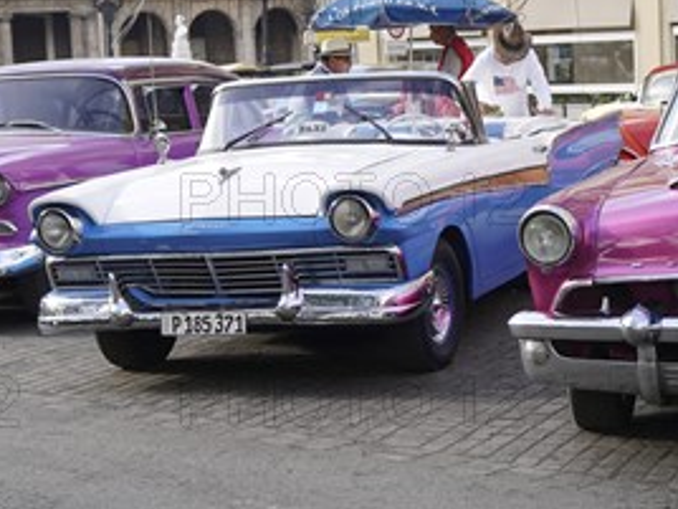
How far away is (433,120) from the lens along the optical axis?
923cm

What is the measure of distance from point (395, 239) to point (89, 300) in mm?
1490

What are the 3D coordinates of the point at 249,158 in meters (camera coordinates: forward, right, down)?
(8.91, -0.46, -0.49)

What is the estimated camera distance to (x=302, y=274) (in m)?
7.89

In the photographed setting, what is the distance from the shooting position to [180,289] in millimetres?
8039

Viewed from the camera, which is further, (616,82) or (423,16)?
(616,82)

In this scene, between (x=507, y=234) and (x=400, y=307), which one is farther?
(x=507, y=234)

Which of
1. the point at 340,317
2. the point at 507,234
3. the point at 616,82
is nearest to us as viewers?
the point at 340,317

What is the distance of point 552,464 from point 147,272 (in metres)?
2.51

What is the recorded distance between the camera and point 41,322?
327 inches

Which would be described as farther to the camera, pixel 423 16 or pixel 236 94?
pixel 423 16

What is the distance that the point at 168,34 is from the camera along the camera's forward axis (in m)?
66.6

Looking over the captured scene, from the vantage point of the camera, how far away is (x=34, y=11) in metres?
64.5

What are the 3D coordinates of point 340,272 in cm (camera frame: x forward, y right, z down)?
(787, 1, 8)

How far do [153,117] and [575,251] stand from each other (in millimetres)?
5671

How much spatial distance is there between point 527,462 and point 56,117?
5.89m

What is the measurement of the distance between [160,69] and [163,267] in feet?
13.6

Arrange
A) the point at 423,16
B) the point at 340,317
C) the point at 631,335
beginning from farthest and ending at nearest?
the point at 423,16
the point at 340,317
the point at 631,335

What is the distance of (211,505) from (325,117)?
12.4 feet

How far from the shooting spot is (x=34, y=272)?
10348 mm

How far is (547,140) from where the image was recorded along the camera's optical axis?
1010cm

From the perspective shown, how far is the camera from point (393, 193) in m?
7.87

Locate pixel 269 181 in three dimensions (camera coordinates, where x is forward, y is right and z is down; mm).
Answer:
(8195, -328, -347)
